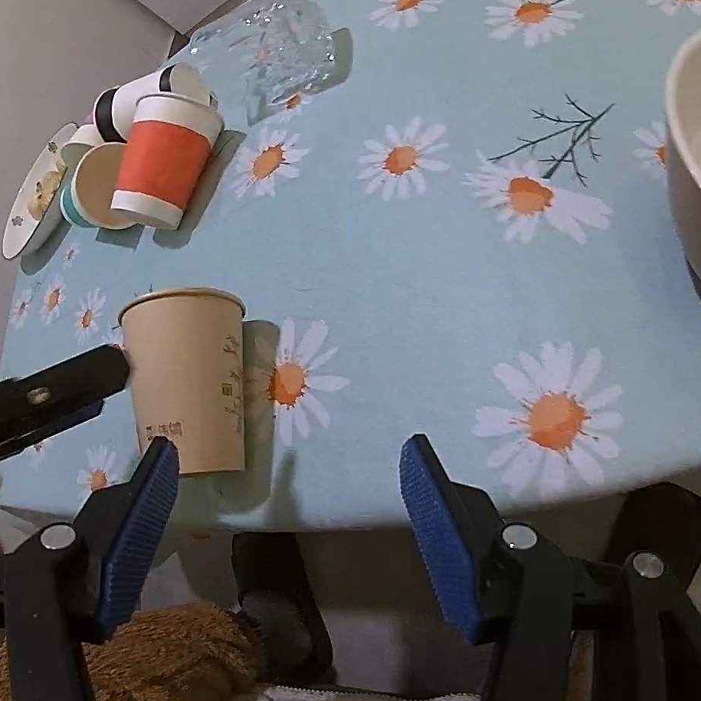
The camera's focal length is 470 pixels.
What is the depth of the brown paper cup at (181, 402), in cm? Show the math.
Physical span ≈ 8.8 cm
Edge pixels: (181, 288), (182, 473)
Span in pixels = √((182 − 181)² + (473 − 288)²) = 185 px
Distance from the camera = focal length × physical span ÷ span in pixels = 470 × 8.8 ÷ 185 = 22.4 cm
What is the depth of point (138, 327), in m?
0.224
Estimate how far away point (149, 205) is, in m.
0.315
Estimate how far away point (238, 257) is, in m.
0.296
